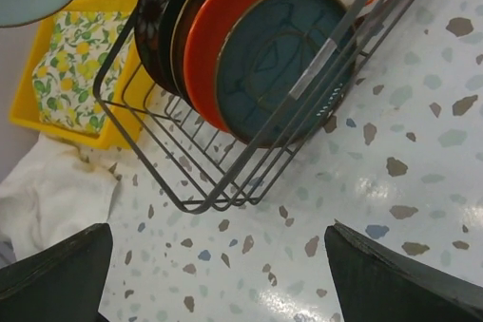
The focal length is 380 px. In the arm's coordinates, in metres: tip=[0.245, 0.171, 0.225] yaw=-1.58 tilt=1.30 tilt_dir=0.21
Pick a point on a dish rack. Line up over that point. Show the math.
Dish rack: pixel (205, 171)
Where the gripper would land: (384, 276)
Offset right in the picture ≈ -0.181 m
Offset up in the picture ≈ 0.135 m
Picture right, in the arm's axes = (cos(yaw), sin(yaw)) = (cos(-1.58), sin(-1.58)) = (-0.009, -1.000)
Picture up, in the arm's axes = (-sin(yaw), cos(yaw)) = (1.000, -0.009)
Move = offset right · picture right + offset up · picture up = -0.181 · (-0.009, -1.000) + 0.135 · (1.000, -0.009) = (0.137, 0.180) m
Goal = tip + move = (0.245, 0.171) + (0.137, 0.180) = (0.382, 0.351) m
Distance to move = √(0.137² + 0.180²) = 0.226 m
Lined up already (within 0.02 m)? 0.226 ≥ 0.02, so no
